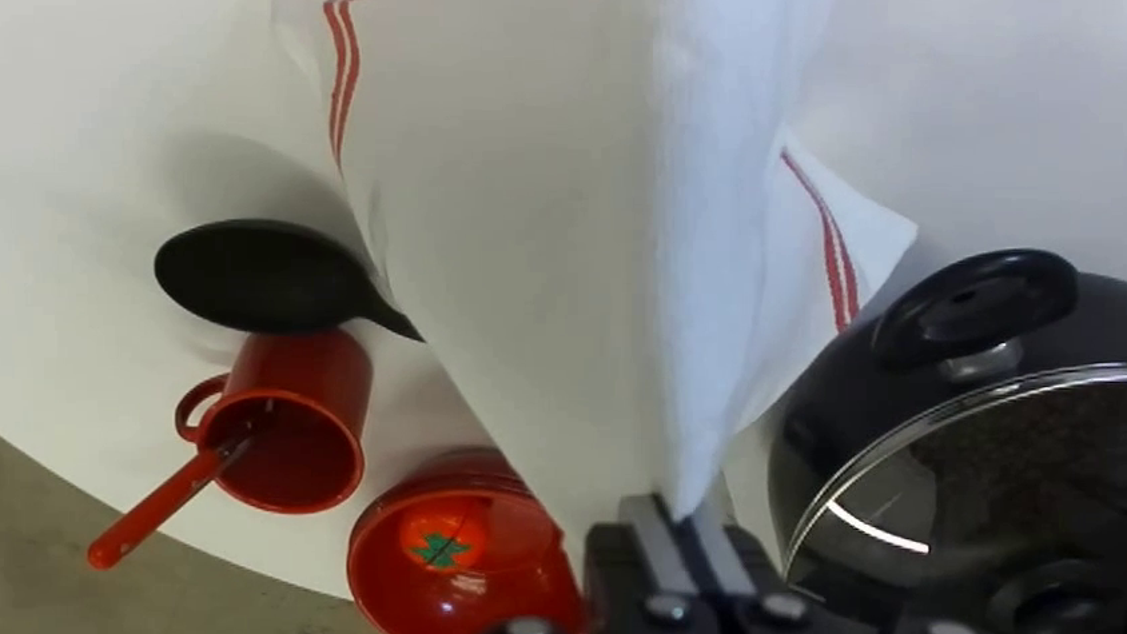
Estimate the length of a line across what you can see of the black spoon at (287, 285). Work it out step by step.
True size: about 6.1 cm
Edges: (285, 332), (290, 223)
Size in the image = sqrt((290 - 285)^2 + (332 - 223)^2) = 109 px
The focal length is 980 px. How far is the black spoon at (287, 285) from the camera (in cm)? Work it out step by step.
Depth = focal length * true size / size in the image = 980 * 6.1 / 109 = 54.8 cm
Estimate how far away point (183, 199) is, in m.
0.52
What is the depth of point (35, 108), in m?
0.49
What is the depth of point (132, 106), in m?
0.49
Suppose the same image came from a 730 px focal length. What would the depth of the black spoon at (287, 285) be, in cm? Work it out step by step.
Depth = focal length * true size / size in the image = 730 * 6.1 / 109 = 40.9 cm
